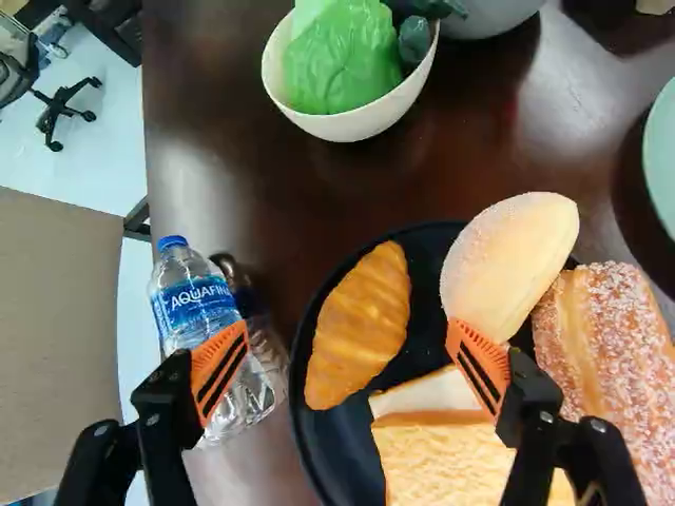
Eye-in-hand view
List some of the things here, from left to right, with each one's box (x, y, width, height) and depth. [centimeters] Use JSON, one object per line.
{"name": "clear plastic water bottle", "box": [149, 235, 126, 211], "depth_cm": 21.1}
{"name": "white bowl", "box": [262, 11, 177, 131], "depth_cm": 21.8}
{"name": "green vegetable", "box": [283, 0, 119, 114], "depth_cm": 19.3}
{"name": "black plate", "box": [289, 221, 177, 285], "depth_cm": 19.6}
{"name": "brown croissant", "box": [305, 241, 105, 169], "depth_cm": 17.8}
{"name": "bread slice", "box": [369, 366, 113, 54], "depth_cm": 17.1}
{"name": "bread slice", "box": [371, 410, 204, 96], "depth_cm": 15.2}
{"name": "oval bread bun", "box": [440, 192, 139, 152], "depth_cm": 15.2}
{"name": "white bowl", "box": [441, 0, 105, 39], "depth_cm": 22.3}

